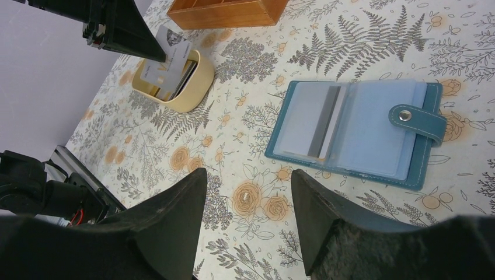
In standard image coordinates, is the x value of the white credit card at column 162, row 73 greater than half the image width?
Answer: No.
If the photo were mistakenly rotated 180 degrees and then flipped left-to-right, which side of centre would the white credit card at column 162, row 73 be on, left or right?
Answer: Left.
